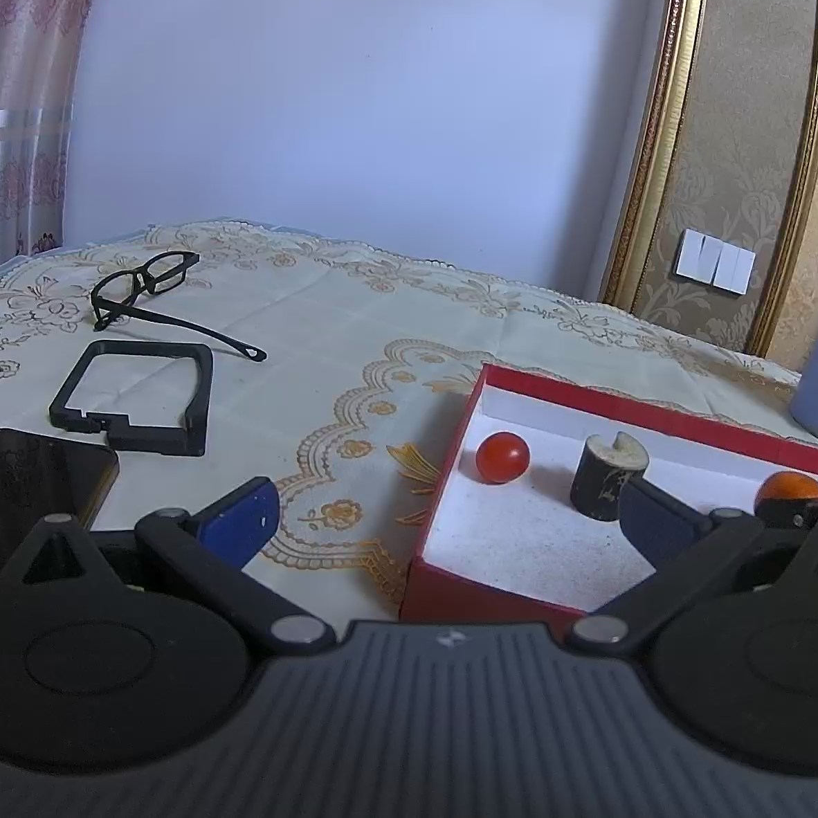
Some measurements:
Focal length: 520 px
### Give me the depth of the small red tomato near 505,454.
Looks like 25.8 centimeters.

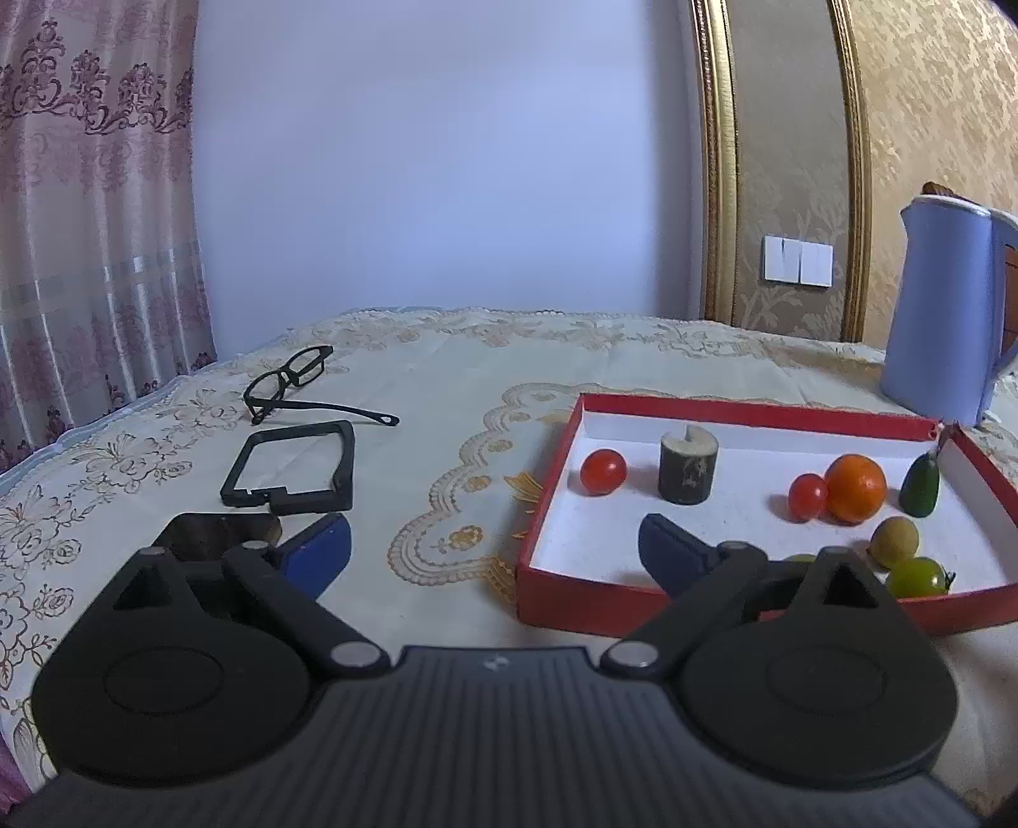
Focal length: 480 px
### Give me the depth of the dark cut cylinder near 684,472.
Looks like 24.6 centimeters.

